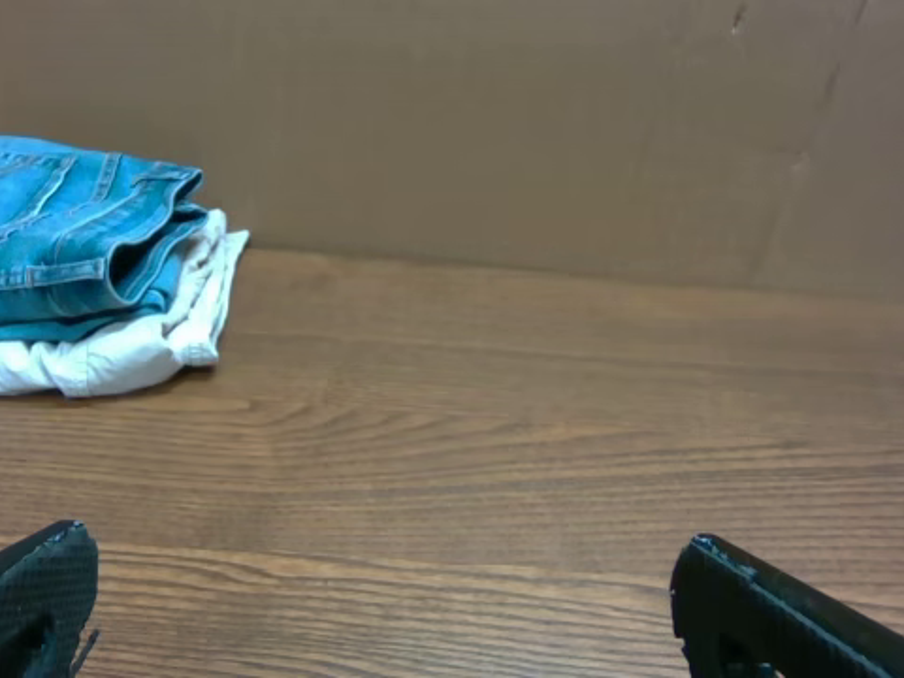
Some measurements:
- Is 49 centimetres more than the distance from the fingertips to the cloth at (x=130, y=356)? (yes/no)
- Yes
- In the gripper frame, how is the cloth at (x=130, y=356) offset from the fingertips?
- 16.0 centimetres left, 10.2 centimetres down, 26.2 centimetres forward
